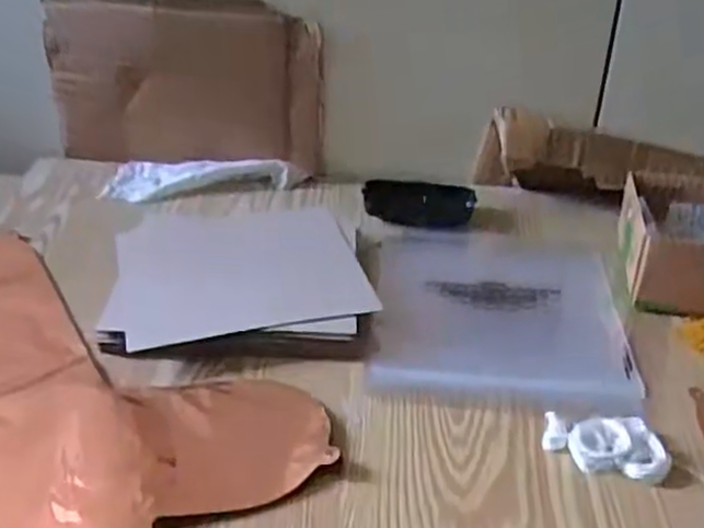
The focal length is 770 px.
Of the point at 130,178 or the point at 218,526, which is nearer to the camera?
the point at 218,526

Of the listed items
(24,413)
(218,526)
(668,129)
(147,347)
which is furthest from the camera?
(668,129)

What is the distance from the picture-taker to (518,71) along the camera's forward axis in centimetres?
79.9

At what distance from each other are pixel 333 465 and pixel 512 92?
47.7cm

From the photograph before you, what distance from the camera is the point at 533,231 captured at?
0.750 metres

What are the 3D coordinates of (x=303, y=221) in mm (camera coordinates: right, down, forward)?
(-45, -39, 720)

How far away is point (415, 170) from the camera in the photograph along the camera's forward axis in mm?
823

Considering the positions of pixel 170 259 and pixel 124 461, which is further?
pixel 170 259

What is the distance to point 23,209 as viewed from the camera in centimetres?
78.8

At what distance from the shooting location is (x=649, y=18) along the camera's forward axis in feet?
2.415

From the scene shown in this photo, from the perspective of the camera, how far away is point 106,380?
0.566 m

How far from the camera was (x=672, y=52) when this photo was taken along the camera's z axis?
2.391 feet

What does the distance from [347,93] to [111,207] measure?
0.267 metres

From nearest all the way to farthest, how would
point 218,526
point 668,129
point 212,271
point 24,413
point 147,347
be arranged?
point 218,526 → point 24,413 → point 147,347 → point 212,271 → point 668,129

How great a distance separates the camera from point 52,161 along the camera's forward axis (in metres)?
0.885

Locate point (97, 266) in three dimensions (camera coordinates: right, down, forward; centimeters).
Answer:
(-22.5, 0.2, 68.7)

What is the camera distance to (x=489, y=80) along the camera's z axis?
0.805 meters

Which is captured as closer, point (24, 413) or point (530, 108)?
point (24, 413)

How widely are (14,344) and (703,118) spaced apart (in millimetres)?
648

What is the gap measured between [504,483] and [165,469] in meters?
0.214

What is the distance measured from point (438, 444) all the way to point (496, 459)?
0.039 metres

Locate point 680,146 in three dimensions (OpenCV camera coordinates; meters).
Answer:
(0.325, -0.116, 0.752)

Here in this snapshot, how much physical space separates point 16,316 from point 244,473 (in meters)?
0.270
